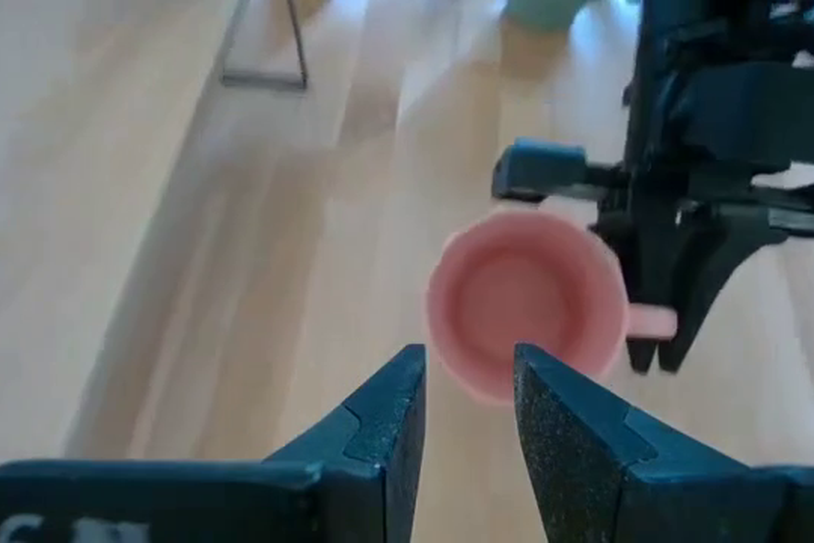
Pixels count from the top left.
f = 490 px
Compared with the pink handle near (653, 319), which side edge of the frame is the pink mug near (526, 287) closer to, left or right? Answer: Left.
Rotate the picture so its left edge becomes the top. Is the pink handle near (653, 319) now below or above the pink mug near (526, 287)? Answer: Below.
